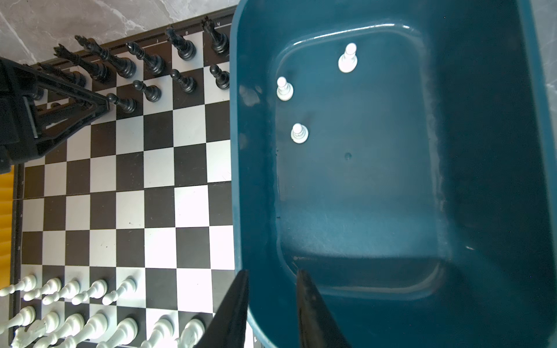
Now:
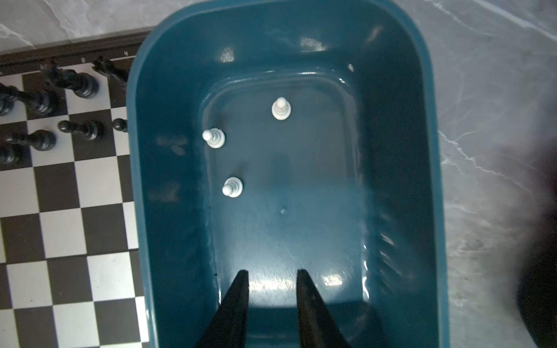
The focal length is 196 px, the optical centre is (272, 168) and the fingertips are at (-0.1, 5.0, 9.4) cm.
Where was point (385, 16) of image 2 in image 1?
out of view
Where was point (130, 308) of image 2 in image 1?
[204, 235]
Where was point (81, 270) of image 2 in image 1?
[169, 199]
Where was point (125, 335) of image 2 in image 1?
[198, 260]
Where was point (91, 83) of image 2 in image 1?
[192, 47]
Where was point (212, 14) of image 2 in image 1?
out of view
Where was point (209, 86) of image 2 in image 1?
[281, 45]
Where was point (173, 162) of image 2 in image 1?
[254, 110]
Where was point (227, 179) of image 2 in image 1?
[294, 127]
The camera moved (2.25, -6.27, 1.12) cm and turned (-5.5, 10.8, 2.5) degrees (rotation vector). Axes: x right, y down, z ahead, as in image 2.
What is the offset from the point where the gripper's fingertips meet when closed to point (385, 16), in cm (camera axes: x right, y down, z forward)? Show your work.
In image 1: out of view, so can't triangulate
Depth by eye ≈ 10.3 cm
Right of the camera ≈ 6.0 cm
Down from the camera ≈ -7.5 cm
From the fingertips = (right, down, depth) − fingertips = (6.0, -7.5, 10.3) − (-0.1, 5.0, 9.4) = (6.1, -12.5, 0.9) cm
Would closing now pinch that exact spot? no
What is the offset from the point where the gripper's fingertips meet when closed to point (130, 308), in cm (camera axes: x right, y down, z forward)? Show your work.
In image 1: (204, 235)
Lens distortion: small
With the camera's turn undone = (204, 235) rotated by (5.5, -10.8, -2.5) degrees = (165, 223)
Disparity in y = 223 − 308 = -85 px
Pixels from centre = 223 − 168 = 55 px
Depth = (focal length × move down − pixels from centre × move ahead) / disparity = (196 × (-6.27) − 55 × 1.12) / (-85) = (-1228.92 − 61.6) / (-85) = -1290.52 / (-85) = 15.2 cm
Right of the camera ≈ -11.0 cm
Down from the camera ≈ 10.2 cm
From the fingertips = (right, down, depth) − fingertips = (-11.0, 10.2, 15.2) − (-0.1, 5.0, 9.4) = (-10.9, 5.2, 5.8) cm
Would closing now pinch that exact spot? no
